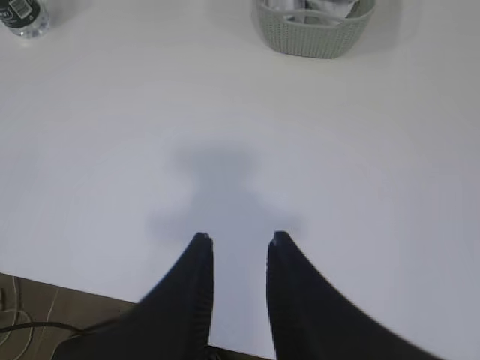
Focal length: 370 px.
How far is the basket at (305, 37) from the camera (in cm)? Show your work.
True size ≈ 13.2 cm
Edges: (261, 29), (364, 29)
Apparent size = 364 - 261 = 103 px
Depth = focal length * true size / apparent size = 370 * 13.2 / 103 = 47.4 cm
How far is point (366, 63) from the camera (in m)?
0.51
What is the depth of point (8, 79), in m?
0.55
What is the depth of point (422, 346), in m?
0.39
